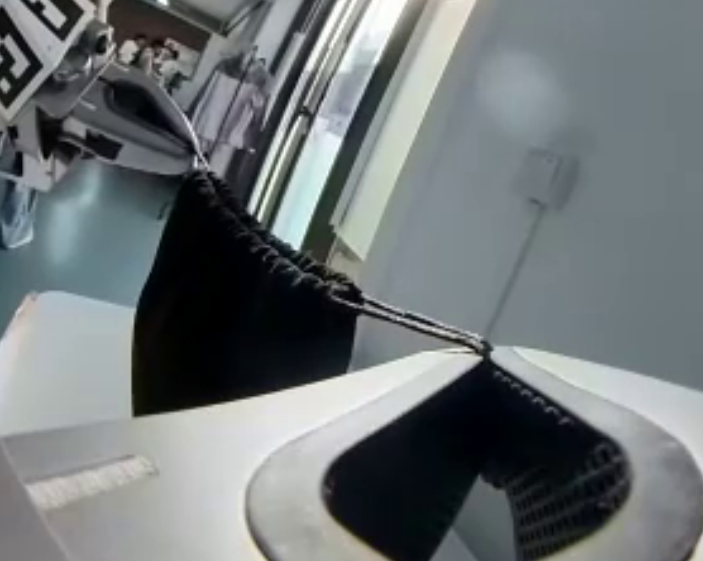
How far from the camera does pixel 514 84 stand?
0.590m

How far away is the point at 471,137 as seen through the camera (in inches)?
26.55

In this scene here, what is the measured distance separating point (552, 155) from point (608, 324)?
264 mm

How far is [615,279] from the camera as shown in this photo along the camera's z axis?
0.419 metres

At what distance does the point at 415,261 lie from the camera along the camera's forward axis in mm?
777

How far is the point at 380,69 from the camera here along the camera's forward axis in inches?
65.83

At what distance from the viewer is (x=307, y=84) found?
2.697 meters

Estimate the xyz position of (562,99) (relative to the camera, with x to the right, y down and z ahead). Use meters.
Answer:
(0.333, -0.284, 0.499)

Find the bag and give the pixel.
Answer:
(221, 299)

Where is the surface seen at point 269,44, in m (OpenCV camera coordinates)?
(-1.055, -2.483, 3.791)

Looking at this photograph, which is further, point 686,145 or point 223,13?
point 223,13

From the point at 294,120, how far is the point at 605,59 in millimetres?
2440

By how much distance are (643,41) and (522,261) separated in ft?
1.316

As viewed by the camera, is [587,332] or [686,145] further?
[587,332]

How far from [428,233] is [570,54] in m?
0.439

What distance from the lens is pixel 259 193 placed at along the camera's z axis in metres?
3.131

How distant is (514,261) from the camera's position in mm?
567

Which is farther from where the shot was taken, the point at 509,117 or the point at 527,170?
the point at 509,117

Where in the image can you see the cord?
(393, 319)
